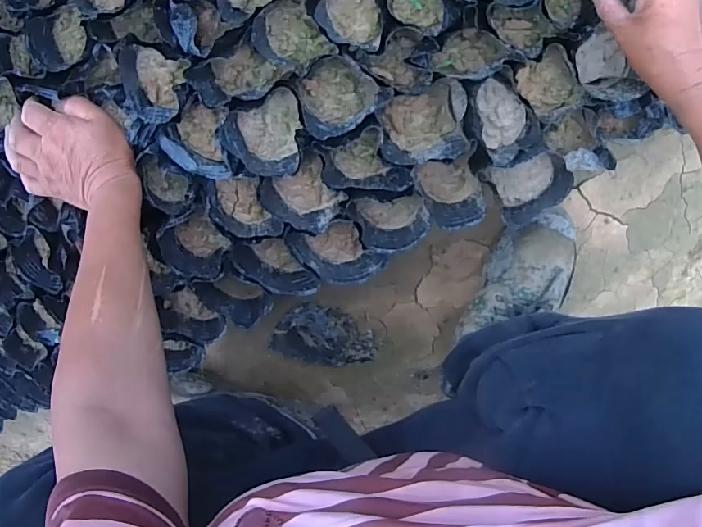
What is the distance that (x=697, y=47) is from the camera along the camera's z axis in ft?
0.91

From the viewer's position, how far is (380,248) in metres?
0.47

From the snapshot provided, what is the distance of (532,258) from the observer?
1.653 ft

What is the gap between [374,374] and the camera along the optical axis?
0.63 m

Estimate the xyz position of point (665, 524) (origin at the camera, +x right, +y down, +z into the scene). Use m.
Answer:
(0.102, 0.098, 0.135)

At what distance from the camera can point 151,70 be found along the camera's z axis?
407mm

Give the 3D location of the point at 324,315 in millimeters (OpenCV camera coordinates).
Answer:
(-31, 58, 565)

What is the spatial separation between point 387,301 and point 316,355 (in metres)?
0.11

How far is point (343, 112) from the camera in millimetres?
427

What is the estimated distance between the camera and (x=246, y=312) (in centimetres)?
51.9

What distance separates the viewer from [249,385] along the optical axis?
639 millimetres

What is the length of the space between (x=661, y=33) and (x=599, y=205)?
267 mm

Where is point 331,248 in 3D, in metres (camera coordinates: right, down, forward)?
(-0.019, -0.015, 0.494)

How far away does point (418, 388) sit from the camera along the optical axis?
64.0 cm

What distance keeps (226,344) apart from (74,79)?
0.35m

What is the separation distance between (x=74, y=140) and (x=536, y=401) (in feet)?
1.37
